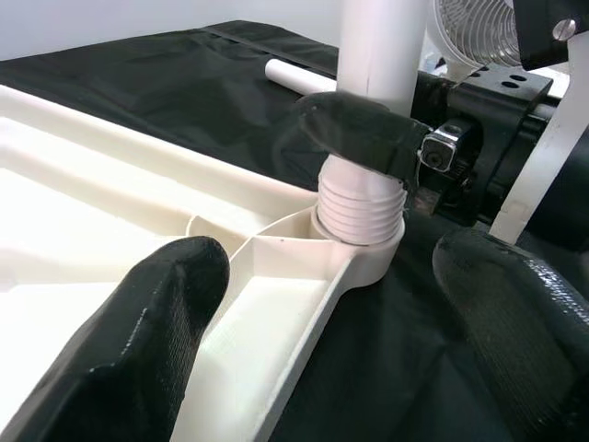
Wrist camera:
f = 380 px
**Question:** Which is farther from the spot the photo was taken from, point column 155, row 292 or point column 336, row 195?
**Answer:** Point column 336, row 195.

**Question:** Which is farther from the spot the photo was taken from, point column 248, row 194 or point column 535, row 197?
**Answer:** Point column 248, row 194.

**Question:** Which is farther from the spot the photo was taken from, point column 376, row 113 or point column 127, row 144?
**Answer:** Point column 127, row 144.

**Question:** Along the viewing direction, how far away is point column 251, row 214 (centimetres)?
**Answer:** About 24.2 centimeters.

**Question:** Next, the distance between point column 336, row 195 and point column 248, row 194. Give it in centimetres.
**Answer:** About 7.4 centimeters.

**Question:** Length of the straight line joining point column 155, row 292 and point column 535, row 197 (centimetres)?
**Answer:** About 12.9 centimeters.

